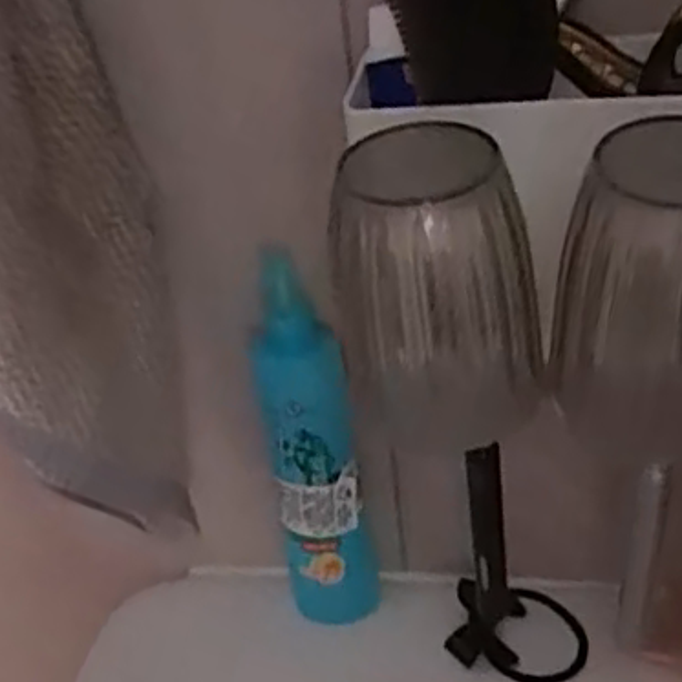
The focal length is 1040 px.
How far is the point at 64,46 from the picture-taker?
403 millimetres

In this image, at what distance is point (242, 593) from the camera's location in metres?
0.582

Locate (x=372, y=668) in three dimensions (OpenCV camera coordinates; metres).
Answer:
(0.016, 0.170, 0.534)

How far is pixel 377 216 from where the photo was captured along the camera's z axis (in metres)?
0.318

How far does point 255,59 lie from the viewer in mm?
446

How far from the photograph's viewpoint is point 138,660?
1.756 ft

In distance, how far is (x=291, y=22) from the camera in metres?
0.436

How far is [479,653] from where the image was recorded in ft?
1.687

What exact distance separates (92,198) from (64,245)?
0.077 feet

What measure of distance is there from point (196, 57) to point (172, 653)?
301mm

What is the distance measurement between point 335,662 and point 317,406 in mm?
149

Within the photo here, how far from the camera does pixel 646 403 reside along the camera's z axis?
0.386m

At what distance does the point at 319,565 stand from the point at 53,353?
0.601 ft

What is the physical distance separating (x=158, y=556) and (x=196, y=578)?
0.026 meters

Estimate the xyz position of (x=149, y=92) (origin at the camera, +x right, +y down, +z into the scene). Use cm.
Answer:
(-8.2, -10.6, 44.7)

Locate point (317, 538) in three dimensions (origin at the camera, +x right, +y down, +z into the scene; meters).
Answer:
(-0.012, 0.099, 0.517)

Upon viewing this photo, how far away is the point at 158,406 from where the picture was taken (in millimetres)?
469
